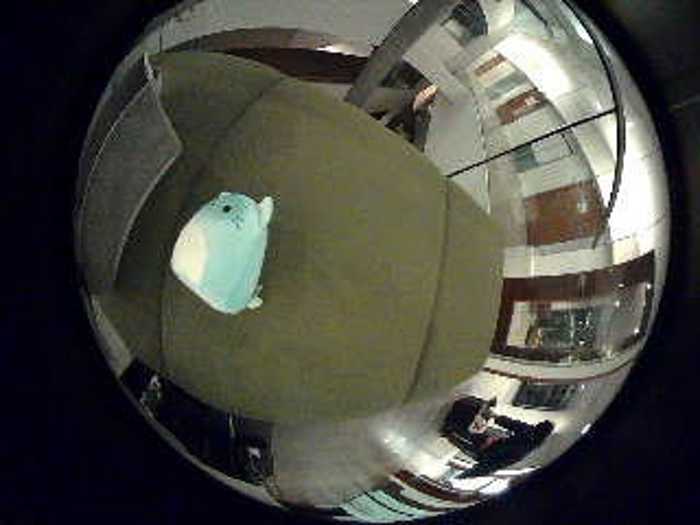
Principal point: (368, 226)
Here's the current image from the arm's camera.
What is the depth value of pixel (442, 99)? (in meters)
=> Roughly 4.046 m.
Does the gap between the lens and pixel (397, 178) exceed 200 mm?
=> Yep.
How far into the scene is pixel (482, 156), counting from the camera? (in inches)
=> Roughly 90.7 in.
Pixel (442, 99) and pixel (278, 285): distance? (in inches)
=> Roughly 233.8 in.
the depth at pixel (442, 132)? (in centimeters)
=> Roughly 343.1 cm.
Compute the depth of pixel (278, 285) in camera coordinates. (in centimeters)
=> Roughly 22.1 cm.
